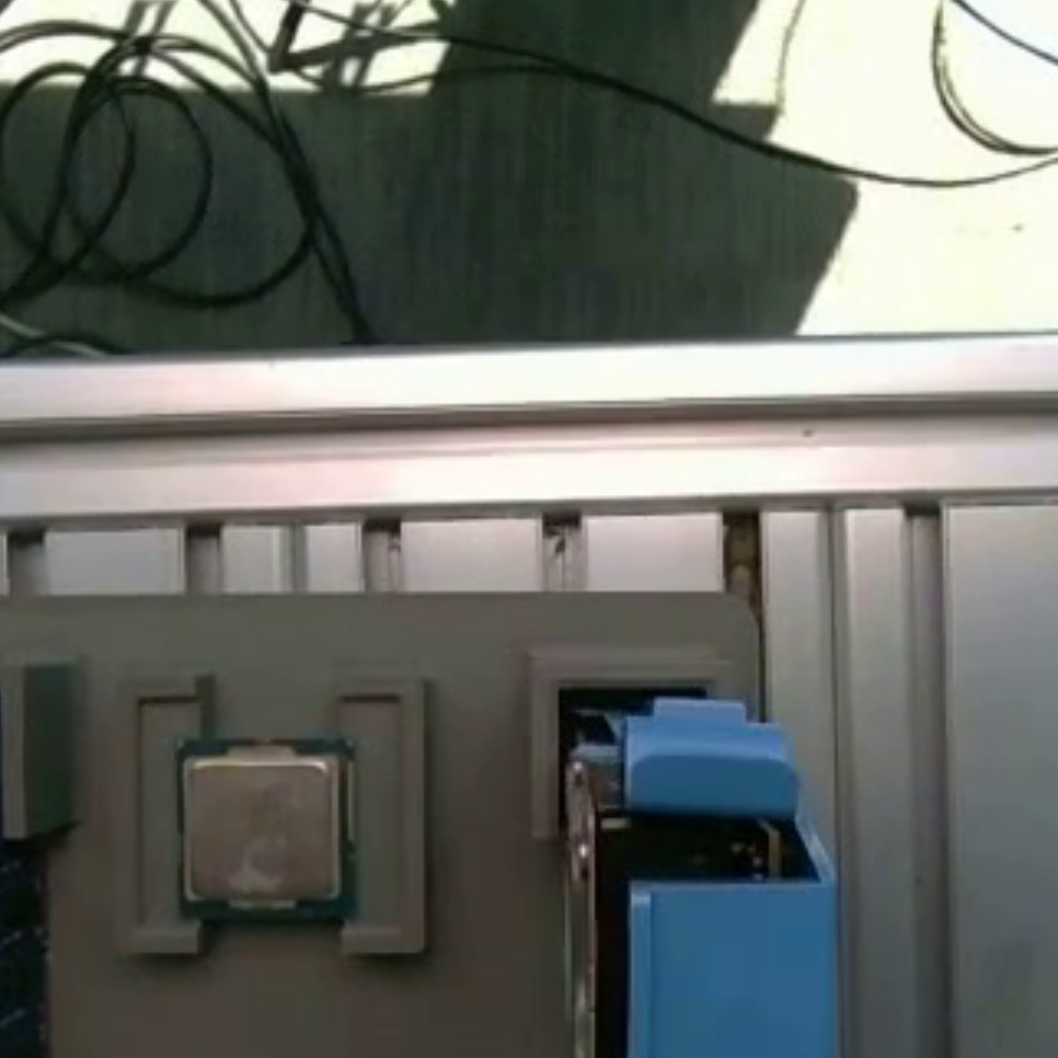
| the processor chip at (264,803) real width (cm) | 3.5 |
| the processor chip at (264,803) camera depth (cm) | 26.7 |
